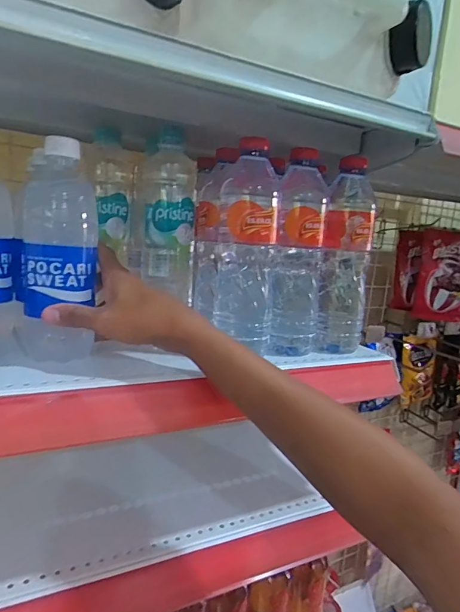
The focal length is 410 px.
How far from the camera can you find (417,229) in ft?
3.100

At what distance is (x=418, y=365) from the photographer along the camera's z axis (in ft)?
3.414

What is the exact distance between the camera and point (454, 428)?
39.63 inches

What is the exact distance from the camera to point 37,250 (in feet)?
1.208

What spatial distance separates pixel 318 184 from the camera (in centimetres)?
45.0

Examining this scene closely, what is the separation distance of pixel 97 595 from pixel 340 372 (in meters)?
0.315

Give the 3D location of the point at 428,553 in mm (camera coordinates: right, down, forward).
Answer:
(132, 165, 276)

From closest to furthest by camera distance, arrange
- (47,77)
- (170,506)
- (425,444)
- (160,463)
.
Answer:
(47,77) < (170,506) < (160,463) < (425,444)

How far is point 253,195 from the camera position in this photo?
426 millimetres

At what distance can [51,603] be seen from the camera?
1.148 ft

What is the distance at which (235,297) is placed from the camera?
1.444 feet

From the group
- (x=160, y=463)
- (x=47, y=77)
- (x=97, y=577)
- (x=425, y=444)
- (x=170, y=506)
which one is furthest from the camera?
(x=425, y=444)

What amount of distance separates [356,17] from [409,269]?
0.671 metres

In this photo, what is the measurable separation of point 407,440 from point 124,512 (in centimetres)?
98.6

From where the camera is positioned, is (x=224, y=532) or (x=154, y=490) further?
(x=154, y=490)

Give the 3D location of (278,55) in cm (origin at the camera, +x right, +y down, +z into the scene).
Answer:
(4.4, -23.0, 38.0)

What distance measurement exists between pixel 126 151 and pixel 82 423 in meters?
0.337

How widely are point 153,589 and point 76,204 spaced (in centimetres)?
36.8

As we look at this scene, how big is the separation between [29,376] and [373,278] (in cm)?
81.9

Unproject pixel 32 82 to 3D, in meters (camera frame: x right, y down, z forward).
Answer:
(-0.201, -0.228, 0.422)

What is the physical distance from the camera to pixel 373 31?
1.385ft

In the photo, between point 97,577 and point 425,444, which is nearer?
point 97,577

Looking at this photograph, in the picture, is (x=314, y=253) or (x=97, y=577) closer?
(x=97, y=577)
